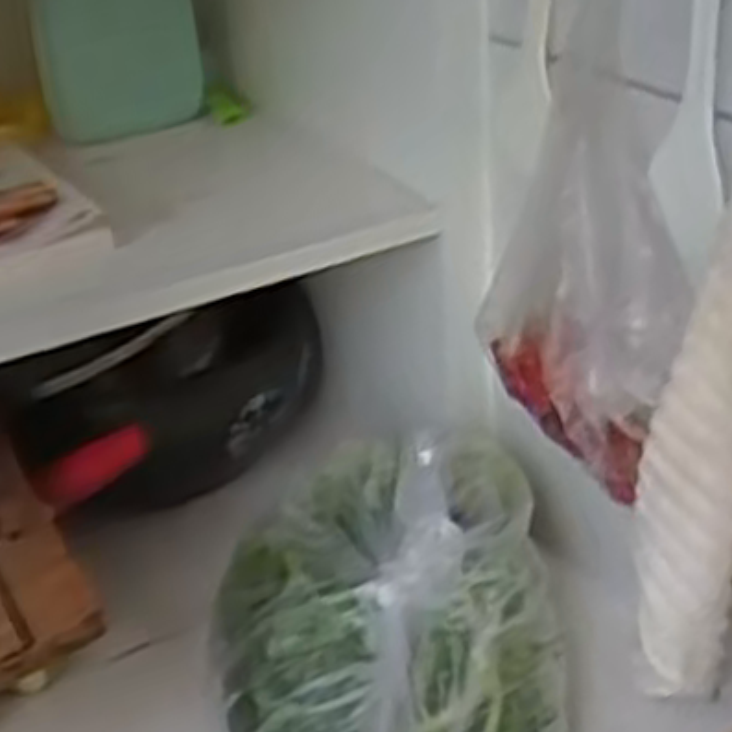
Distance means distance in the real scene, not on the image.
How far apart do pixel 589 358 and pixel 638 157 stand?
4.79 inches

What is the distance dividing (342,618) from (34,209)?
0.370 meters

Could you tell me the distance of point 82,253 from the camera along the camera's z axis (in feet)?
2.930

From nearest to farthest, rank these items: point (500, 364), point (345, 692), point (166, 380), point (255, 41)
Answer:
point (345, 692) < point (500, 364) < point (166, 380) < point (255, 41)

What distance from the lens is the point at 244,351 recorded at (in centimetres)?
107.6

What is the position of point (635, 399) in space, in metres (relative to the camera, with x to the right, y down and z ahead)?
(0.158, 0.020, 0.773)

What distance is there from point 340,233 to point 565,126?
0.184m

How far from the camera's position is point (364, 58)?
945 mm

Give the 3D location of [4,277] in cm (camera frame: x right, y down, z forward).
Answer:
(-23.4, -5.7, 86.4)

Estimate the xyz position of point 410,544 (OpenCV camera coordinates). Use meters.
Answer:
(0.027, 0.110, 0.803)

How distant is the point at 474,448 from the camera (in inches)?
38.15

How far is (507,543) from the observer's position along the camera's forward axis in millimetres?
819

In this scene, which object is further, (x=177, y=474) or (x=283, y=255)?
(x=177, y=474)

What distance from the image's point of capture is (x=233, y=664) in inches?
32.67

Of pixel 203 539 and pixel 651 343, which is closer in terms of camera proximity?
pixel 651 343

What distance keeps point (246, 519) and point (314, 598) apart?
12.67 inches

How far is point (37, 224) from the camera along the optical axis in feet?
3.038

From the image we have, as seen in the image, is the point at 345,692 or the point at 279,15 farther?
the point at 279,15

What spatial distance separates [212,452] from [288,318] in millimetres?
137

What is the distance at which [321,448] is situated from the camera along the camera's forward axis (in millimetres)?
1192

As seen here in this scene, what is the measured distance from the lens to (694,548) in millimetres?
725

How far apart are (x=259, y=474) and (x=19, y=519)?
363 mm

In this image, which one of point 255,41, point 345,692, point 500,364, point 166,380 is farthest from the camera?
point 255,41
